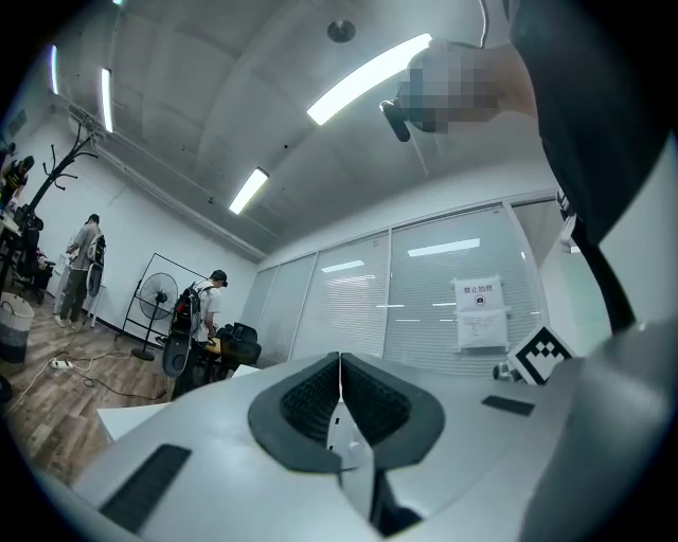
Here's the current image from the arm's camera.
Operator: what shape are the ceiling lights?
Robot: Long, narrow strips
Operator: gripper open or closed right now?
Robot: Closed, or very nearly
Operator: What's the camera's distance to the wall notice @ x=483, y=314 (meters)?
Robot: 0.87
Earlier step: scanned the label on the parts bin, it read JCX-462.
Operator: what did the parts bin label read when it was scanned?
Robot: The parts bin label read JCX-462.
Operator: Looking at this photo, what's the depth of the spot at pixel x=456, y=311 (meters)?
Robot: 1.00
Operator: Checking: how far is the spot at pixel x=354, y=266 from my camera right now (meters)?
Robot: 1.83
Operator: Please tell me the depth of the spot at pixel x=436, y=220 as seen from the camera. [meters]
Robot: 1.38
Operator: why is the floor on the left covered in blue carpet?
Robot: It's not, it's brown wood-look flooring
